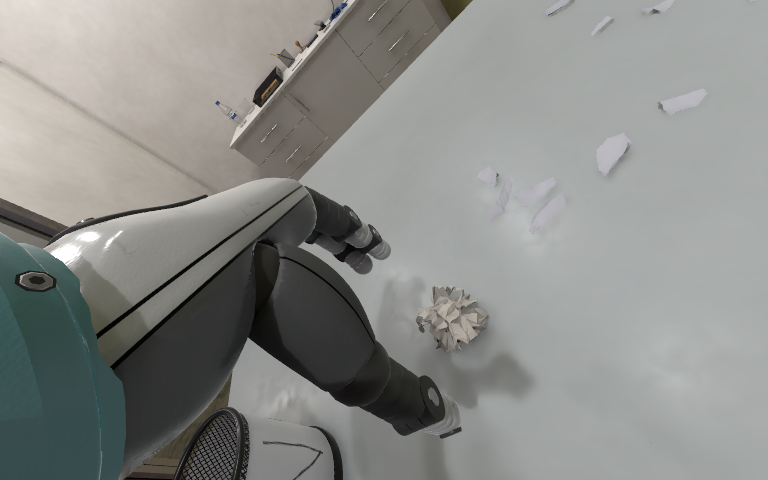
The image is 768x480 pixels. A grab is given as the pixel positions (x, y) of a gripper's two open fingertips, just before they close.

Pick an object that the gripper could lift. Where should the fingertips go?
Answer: [[422, 356], [487, 284]]

